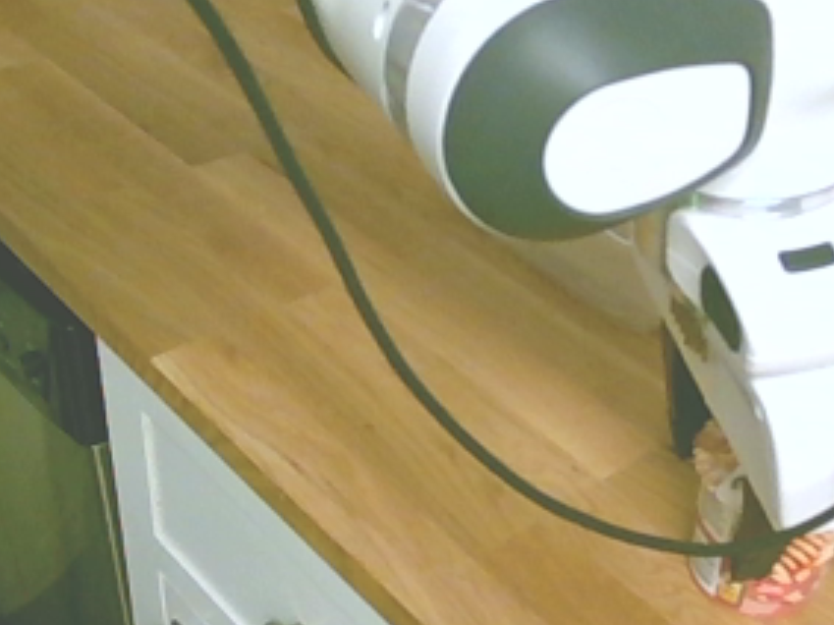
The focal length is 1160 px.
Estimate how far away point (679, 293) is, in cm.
53.3
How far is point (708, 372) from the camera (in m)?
0.511
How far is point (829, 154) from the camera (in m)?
0.414
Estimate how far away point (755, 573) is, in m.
0.551
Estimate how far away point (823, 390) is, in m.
0.419
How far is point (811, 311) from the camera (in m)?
0.407
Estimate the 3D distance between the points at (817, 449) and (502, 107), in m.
0.180
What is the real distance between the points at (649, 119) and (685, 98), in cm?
1.2
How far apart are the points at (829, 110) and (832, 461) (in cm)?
12.7
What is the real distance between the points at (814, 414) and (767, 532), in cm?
11.7
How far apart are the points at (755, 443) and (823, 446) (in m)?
0.043
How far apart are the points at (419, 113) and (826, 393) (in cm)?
17.6
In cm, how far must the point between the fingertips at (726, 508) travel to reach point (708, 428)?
4.4
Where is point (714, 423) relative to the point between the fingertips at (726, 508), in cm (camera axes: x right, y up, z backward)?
-0.3, 4.3, -1.6
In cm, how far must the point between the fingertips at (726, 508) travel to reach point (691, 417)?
5.0
